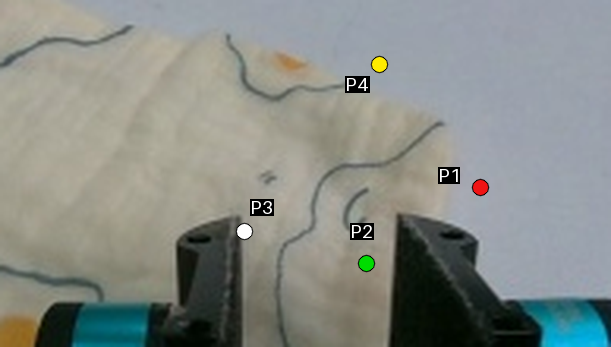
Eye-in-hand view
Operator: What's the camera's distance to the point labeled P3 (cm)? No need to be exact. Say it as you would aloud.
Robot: thirteen centimetres
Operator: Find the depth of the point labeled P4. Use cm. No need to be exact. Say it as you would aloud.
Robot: sixteen centimetres
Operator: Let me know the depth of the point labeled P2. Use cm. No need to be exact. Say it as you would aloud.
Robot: thirteen centimetres
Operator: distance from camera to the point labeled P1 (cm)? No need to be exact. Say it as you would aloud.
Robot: fifteen centimetres
